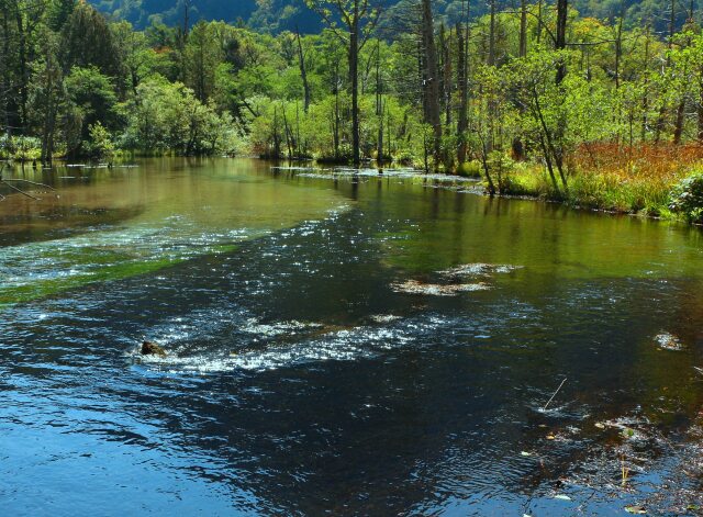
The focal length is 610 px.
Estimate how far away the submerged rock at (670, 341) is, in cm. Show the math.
Endpoints: (655, 335), (681, 349)
True size ≈ 37.8 cm
Apparent size = √((681 - 655)² + (349 - 335)²) = 30 px
Distance = focal length × true size / apparent size = 610 × 37.8 / 30 = 768.6 cm
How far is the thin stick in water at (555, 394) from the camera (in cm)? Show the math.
Endpoints: (567, 377), (543, 410)
True size ≈ 40.0 cm
Apparent size = √((567 - 543)² + (410 - 377)²) = 41 px
Distance = focal length × true size / apparent size = 610 × 40.0 / 41 = 595.1 cm
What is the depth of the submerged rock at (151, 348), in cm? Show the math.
Endpoints: (140, 352), (165, 353)
True size ≈ 29.5 cm
Apparent size = √((165 - 140)² + (353 - 352)²) = 25 px
Distance = focal length × true size / apparent size = 610 × 29.5 / 25 = 719.8 cm
